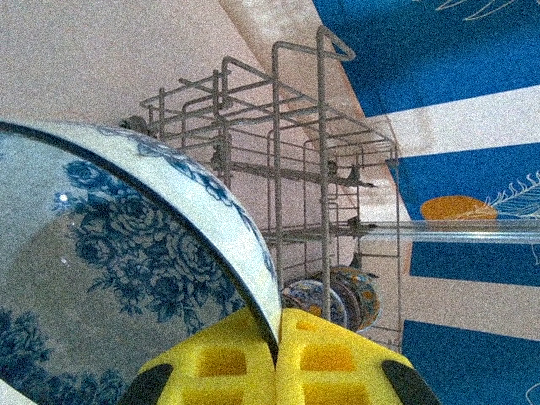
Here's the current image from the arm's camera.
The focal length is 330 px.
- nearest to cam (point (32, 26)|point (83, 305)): point (83, 305)
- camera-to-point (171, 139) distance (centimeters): 39.5
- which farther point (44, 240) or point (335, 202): point (335, 202)
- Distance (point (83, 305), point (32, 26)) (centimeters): 29.3
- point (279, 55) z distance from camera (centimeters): 55.7
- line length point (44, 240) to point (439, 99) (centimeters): 58.4
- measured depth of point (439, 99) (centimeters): 54.1
